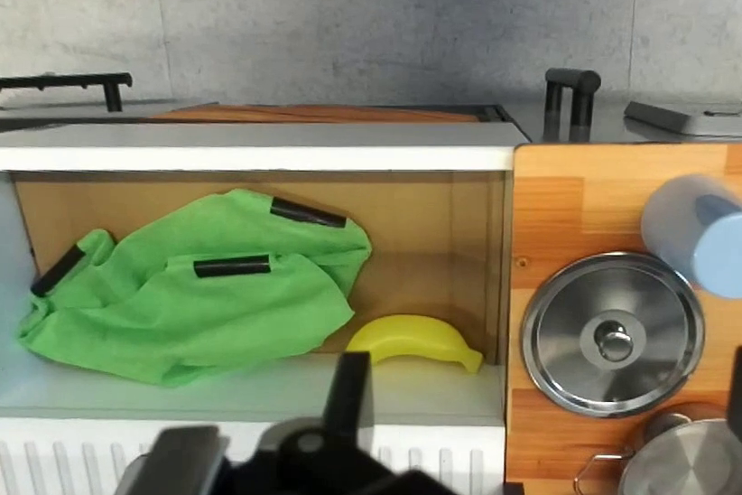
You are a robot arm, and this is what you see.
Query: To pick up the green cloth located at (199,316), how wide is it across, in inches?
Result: Just about 4.4 in.
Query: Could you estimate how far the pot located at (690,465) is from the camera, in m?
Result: I'd estimate 0.370 m.
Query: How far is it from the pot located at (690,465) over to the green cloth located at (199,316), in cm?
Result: My estimate is 32.4 cm.
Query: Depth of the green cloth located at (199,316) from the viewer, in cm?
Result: Its depth is about 44.9 cm.
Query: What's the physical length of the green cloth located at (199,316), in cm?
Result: 25.4 cm, roughly.
